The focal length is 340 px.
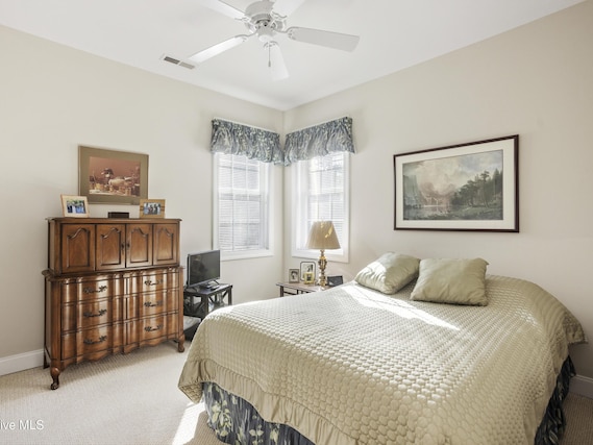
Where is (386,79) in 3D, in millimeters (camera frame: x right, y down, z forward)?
(943, -1511, 3633)

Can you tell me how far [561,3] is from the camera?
100 inches

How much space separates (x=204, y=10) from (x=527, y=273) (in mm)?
3220

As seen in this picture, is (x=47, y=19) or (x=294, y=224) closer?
(x=47, y=19)

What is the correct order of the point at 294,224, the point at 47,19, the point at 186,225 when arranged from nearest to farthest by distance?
the point at 47,19 → the point at 186,225 → the point at 294,224

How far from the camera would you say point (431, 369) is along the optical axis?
1362 mm

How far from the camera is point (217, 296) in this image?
11.9ft

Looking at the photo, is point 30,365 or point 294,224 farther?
point 294,224

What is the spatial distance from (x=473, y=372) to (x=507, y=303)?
1138 mm

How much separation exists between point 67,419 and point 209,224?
2268 mm

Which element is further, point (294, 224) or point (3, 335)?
point (294, 224)

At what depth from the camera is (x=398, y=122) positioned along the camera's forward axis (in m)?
3.54

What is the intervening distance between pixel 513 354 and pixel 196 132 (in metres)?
3.51

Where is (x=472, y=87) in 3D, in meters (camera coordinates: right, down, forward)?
(1.54, -1.19, 3.04)

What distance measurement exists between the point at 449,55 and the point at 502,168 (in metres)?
1.17

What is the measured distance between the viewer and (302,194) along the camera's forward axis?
14.9 ft

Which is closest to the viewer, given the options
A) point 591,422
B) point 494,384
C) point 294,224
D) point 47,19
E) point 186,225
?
point 494,384

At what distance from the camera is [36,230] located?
282 centimetres

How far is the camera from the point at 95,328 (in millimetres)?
2696

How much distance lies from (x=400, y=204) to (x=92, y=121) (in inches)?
121

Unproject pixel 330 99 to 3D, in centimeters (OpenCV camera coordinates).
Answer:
(42, -150, 417)

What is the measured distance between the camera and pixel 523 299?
2.30 m

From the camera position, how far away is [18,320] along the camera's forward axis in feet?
9.05
